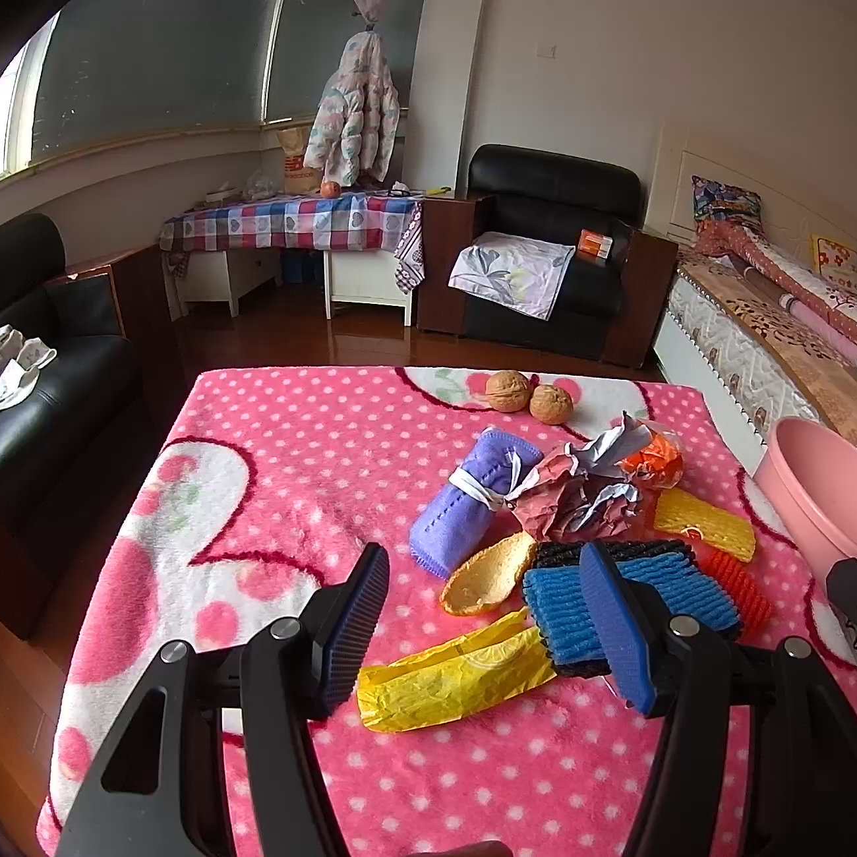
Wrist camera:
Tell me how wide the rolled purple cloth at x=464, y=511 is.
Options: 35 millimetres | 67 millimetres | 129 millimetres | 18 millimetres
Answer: 35 millimetres
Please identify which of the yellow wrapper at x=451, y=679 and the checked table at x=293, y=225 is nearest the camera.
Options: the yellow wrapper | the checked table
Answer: the yellow wrapper
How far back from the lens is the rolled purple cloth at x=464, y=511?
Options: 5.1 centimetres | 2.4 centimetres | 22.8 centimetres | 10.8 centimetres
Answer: 22.8 centimetres
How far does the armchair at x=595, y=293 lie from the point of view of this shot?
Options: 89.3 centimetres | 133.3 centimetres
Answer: 133.3 centimetres
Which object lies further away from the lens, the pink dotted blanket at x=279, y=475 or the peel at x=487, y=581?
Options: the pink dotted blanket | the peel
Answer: the pink dotted blanket
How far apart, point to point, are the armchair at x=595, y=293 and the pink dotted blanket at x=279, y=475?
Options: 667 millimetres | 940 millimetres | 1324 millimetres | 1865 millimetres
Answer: 1324 millimetres
